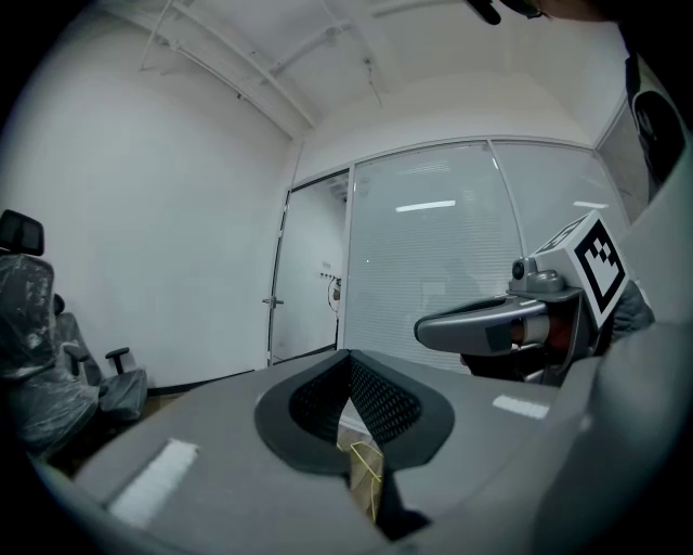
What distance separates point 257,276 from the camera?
1.557 metres

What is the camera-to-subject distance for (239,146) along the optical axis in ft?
4.216

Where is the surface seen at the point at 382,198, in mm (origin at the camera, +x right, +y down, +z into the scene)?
(264, -563, 1126)

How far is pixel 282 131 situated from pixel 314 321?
249.5 cm

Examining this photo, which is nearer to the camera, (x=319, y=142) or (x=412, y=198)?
(x=412, y=198)

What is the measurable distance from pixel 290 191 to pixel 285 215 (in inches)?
11.64

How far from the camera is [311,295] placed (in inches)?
52.80

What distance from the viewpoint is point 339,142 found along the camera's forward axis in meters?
1.421

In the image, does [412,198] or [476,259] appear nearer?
[476,259]

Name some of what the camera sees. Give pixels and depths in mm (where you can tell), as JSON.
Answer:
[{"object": "door", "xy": [309, 276], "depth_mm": 1379}, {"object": "small handle", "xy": [275, 304]}]

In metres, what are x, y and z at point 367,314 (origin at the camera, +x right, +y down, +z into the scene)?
(0.138, 0.267, 1.072)

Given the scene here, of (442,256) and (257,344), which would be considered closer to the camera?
(442,256)

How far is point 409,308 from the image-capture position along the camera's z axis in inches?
37.41

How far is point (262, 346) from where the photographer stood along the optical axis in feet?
5.050

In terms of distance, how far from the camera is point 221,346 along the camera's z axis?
1.192 metres

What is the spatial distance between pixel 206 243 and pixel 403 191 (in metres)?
1.628

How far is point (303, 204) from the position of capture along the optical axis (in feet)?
5.124

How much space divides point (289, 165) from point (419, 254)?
6.185ft
